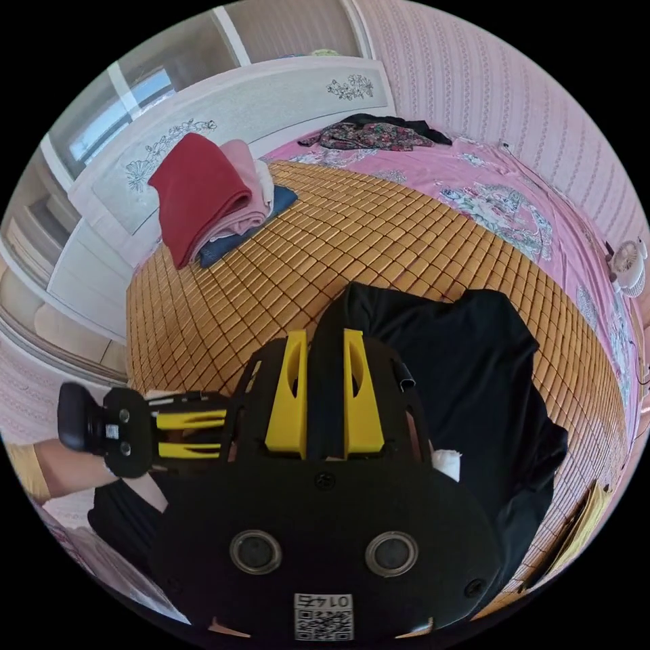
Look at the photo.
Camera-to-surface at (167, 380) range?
Maybe 25.3cm.
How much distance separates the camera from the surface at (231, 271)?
31.7cm.
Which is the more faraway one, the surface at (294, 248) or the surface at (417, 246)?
I'd go with the surface at (294, 248).
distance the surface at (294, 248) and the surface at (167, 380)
Straight line: 31.7cm.
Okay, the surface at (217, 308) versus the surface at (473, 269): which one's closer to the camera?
The surface at (473, 269) sits closer.
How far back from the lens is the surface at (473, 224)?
26.5cm, roughly.
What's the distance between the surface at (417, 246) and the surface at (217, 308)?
Somewhere around 33.8cm.
